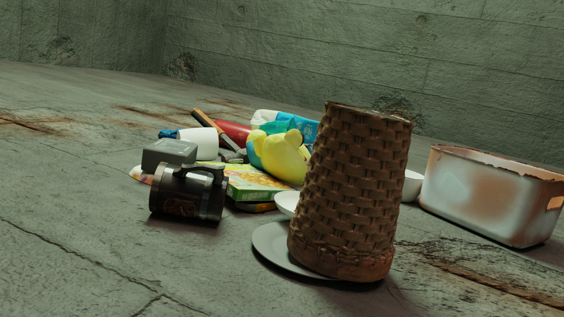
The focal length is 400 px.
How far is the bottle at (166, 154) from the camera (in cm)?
84.2
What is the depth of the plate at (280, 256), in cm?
59.5
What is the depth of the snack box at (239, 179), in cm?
78.6
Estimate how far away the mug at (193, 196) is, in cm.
62.3
